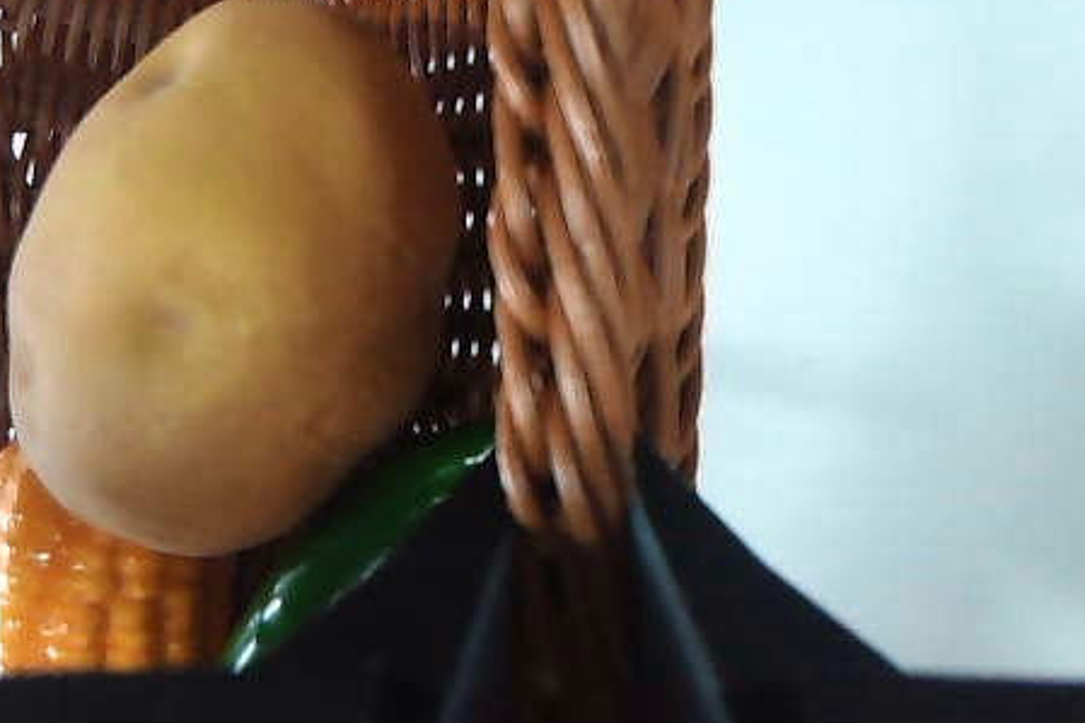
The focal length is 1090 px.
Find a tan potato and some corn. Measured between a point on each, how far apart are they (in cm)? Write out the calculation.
Tan potato: at (238, 255), depth: about 15.5 cm
Corn: at (59, 596), depth: about 18.0 cm
Difference in the image plane: about 6.7 cm
Depth difference = 18.0 - 15.5 = 2.5 cm
Straight-line distance = sqrt(difference in the image plane^2 + depth difference^2) = sqrt(6.7^2 + 2.5^2) = 7.2 cm
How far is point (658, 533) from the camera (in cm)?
10.3
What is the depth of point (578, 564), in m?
0.107
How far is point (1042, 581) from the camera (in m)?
0.251
